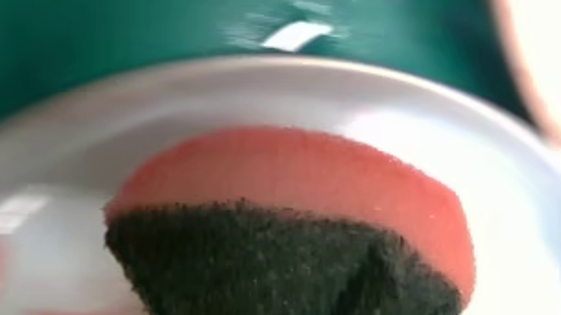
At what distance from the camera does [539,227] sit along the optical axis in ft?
0.446

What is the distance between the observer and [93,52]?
0.116m

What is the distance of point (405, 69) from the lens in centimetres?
12.8

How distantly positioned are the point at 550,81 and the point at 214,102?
0.233 feet

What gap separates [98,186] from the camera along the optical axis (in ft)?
0.397

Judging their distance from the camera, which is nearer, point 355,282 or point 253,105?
point 355,282

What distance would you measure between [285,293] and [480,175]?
73mm

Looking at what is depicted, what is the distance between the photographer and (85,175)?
0.394ft

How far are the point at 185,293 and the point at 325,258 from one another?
19mm

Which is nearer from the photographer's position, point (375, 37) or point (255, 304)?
point (255, 304)

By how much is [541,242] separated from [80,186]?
102 mm

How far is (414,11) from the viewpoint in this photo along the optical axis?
12.6cm

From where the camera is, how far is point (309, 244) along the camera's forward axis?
7.5 centimetres

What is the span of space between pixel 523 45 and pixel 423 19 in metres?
0.022

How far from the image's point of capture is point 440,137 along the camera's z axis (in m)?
0.129

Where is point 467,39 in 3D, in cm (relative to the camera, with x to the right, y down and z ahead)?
(4.0, -2.5, 12.9)

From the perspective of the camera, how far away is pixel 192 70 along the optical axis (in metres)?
0.120

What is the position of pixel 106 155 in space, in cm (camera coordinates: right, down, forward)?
(-3.5, 0.0, 12.0)

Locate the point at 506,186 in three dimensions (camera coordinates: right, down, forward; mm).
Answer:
(50, 7, 132)

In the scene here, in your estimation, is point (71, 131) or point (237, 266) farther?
point (71, 131)

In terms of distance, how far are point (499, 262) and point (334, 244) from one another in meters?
0.076
